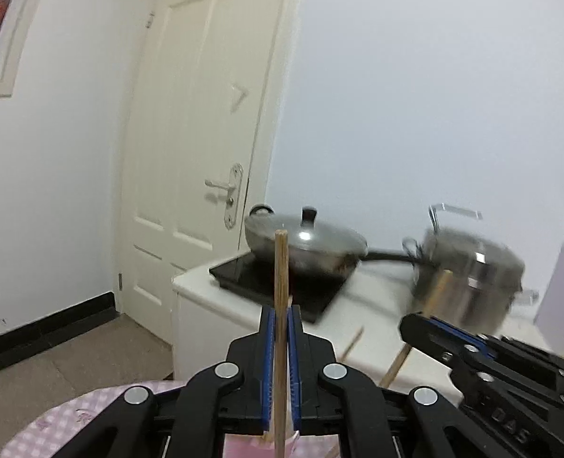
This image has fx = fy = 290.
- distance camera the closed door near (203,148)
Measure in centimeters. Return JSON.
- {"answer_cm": 114.0}
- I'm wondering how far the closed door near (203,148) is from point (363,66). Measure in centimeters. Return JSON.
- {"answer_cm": 69.3}
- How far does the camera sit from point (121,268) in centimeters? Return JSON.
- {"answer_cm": 153.1}
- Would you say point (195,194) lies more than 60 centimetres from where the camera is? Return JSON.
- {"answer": true}
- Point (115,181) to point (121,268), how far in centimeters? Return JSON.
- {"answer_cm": 50.2}
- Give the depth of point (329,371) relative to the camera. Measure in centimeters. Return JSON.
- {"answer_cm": 7.6}
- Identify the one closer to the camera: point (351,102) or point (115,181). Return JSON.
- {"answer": "point (351,102)"}
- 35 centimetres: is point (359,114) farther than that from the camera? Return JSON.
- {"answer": true}
